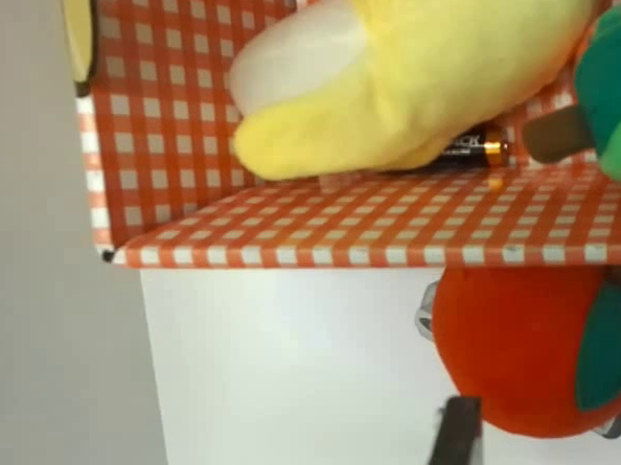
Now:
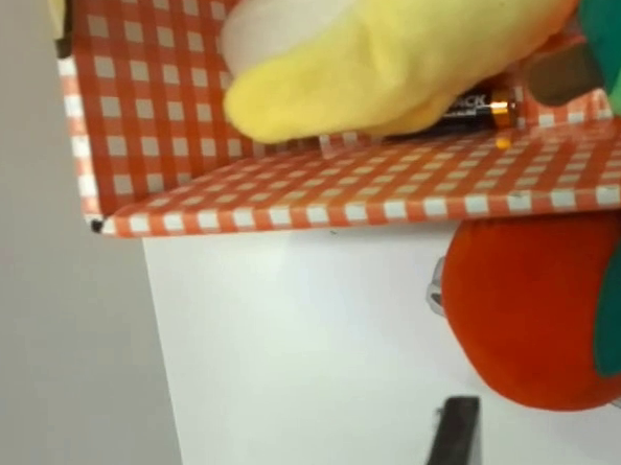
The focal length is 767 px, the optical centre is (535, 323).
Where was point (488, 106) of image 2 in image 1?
[482, 146]
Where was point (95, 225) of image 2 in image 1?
[106, 255]
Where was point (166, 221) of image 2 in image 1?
[176, 254]
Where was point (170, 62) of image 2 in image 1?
[181, 98]
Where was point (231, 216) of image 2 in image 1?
[239, 253]
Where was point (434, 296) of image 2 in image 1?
[423, 320]
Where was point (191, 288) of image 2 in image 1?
[184, 302]
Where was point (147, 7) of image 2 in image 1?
[162, 47]
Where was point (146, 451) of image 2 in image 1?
[134, 459]
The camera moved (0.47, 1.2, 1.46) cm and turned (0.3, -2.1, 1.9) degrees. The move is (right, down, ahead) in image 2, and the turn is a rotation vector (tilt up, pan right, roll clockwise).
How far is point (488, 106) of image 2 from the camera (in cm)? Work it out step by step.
In image 1: (482, 146)
Lens distortion: small
Corrected for the turn = (482, 146) rotated by (-0.3, 2.1, -1.9) degrees = (504, 152)
Shift in y = 152 - 106 = 46 px
Pixels from centre = 152 - 323 = -171 px
Depth = (focal length * move down - pixels from centre * move ahead) / shift = (767 * 1.2 - (-171) * 1.46) / 46 = (920.4 - (-249.66)) / 46 = 1170.06 / 46 = 25.4 cm
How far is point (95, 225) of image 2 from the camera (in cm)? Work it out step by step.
In image 1: (106, 255)
Lens distortion: small
Corrected for the turn = (106, 255) rotated by (-0.3, 2.1, -1.9) degrees = (140, 274)
Shift in y = 274 - 225 = 49 px
Pixels from centre = 274 - 323 = -49 px
Depth = (focal length * move down - pixels from centre * move ahead) / shift = (767 * 1.2 - (-49) * 1.46) / 49 = (920.4 - (-71.54)) / 49 = 991.94 / 49 = 20.2 cm
